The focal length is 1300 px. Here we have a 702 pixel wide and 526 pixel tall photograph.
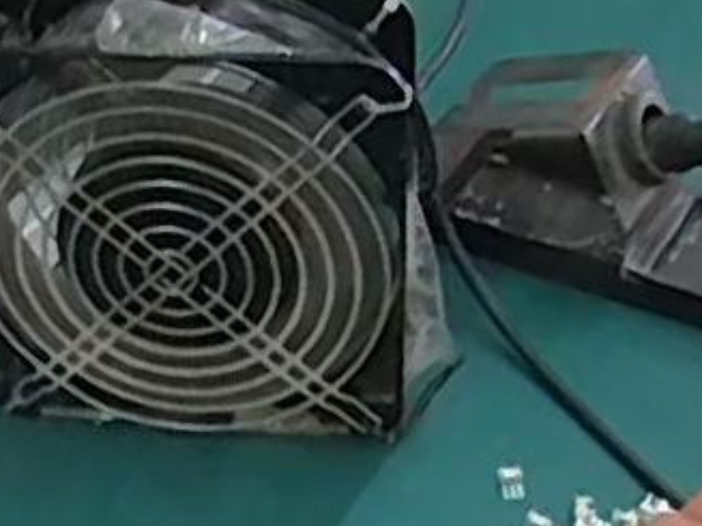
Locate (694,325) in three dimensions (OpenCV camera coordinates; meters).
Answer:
(0.131, 0.024, 0.501)

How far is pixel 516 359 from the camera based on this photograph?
0.488 meters

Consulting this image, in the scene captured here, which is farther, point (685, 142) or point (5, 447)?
point (685, 142)

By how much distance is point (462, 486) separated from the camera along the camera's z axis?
1.452 feet

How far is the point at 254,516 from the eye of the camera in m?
0.433

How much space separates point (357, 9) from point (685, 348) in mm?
190

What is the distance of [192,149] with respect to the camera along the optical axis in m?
0.390

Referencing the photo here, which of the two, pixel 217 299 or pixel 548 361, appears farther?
pixel 548 361

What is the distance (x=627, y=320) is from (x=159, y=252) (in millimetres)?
196

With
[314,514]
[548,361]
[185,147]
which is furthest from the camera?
[548,361]

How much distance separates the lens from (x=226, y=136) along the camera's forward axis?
38.6cm

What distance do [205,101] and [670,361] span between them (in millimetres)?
216

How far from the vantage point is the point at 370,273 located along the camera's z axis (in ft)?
1.338

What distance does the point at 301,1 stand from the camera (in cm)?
40.5

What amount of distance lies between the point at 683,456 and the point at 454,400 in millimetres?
81

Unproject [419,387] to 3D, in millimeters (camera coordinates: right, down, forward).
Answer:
(24, 43, 452)

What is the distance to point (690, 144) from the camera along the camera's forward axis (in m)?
0.500

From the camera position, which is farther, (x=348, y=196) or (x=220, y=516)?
(x=220, y=516)

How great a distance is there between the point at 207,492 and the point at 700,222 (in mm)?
240

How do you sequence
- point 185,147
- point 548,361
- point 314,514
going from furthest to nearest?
1. point 548,361
2. point 314,514
3. point 185,147

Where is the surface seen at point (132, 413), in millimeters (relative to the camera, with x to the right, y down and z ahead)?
(-78, 53, 460)

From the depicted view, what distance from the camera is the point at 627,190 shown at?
1.644 ft

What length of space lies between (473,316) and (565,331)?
38mm
